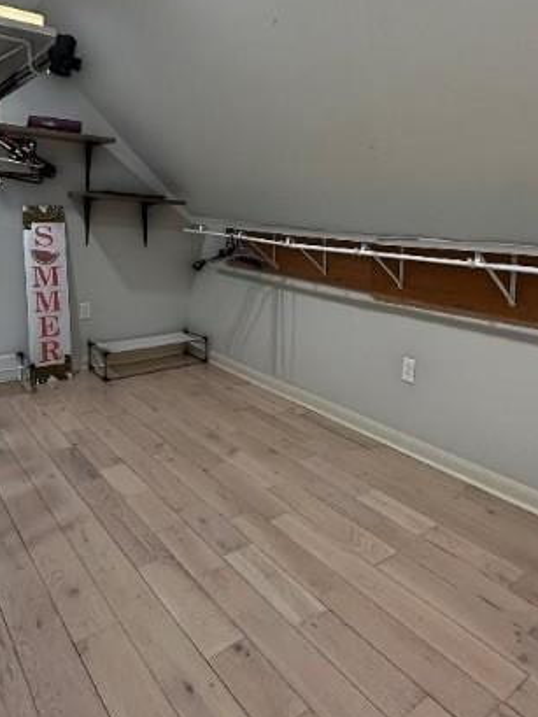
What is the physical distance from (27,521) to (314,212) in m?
1.84

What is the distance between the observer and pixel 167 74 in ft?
7.78

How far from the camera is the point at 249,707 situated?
4.58 ft

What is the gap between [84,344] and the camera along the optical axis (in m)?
3.82

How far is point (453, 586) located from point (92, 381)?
2624 mm

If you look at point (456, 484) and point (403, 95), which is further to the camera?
point (456, 484)

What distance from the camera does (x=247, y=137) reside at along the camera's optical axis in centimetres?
240

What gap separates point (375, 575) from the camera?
5.83ft

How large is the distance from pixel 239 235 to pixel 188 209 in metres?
0.75

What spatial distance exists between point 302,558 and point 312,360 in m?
1.41

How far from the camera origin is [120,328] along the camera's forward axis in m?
3.97

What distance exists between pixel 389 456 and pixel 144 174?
2.64 meters

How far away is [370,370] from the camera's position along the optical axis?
273cm

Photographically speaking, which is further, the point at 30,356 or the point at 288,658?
the point at 30,356

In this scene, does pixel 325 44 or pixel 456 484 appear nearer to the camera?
pixel 325 44

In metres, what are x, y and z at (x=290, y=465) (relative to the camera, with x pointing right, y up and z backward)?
(0.12, -0.45, -2.48)

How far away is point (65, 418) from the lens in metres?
3.04

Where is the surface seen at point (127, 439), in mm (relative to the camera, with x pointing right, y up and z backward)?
(-673, -350, -2765)

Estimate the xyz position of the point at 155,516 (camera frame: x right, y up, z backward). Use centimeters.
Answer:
(-40, -55, -213)

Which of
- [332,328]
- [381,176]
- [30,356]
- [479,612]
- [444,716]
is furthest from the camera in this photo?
[30,356]

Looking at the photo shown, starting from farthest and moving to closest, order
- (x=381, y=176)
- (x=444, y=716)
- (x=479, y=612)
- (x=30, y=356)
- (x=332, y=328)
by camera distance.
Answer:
(x=30, y=356)
(x=332, y=328)
(x=381, y=176)
(x=479, y=612)
(x=444, y=716)

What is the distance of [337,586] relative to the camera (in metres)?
1.74

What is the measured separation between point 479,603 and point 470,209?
4.42ft
